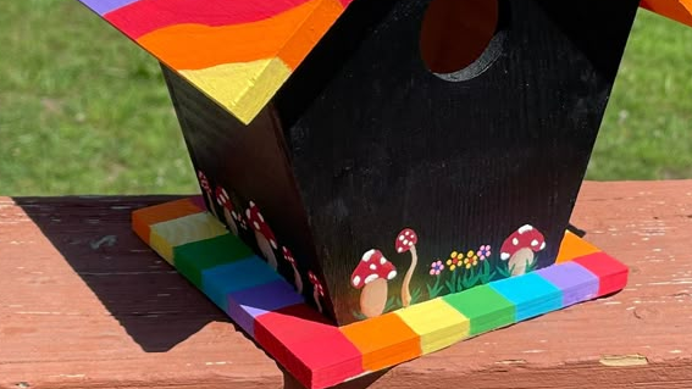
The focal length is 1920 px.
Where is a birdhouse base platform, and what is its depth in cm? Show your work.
Position in the image: (374, 335)
Edge pixels: (139, 237), (619, 288)
Size in the image = √((619 - 139)² + (288 - 237)²) = 483 px
Physical size ≈ 18.5 cm
Distance from the camera = focal length × physical size / size in the image = 1920 × 18.5 / 483 = 73.5 cm
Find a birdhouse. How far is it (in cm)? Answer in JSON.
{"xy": [381, 14], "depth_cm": 73.4}
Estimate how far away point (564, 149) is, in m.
0.792
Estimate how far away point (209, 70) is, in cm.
69.4
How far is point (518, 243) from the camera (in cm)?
79.0
